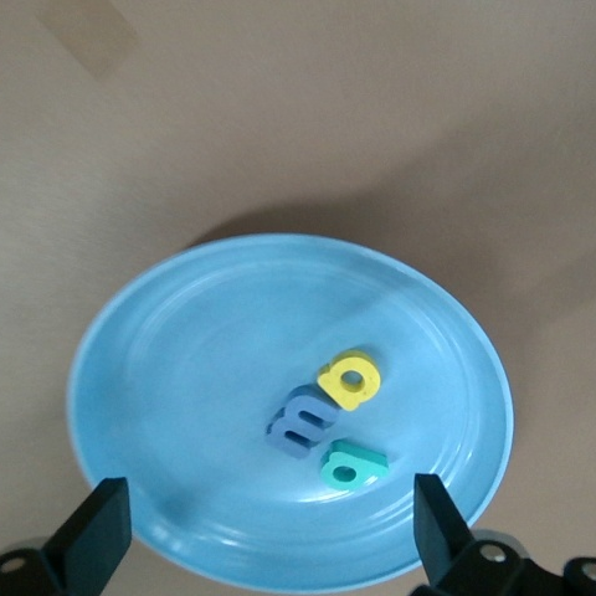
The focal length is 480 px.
**Compute the lateral displacement of the blue plate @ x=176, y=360 from the center of the fingertips.
A. right 4.9 cm
B. left 4.9 cm**
B.

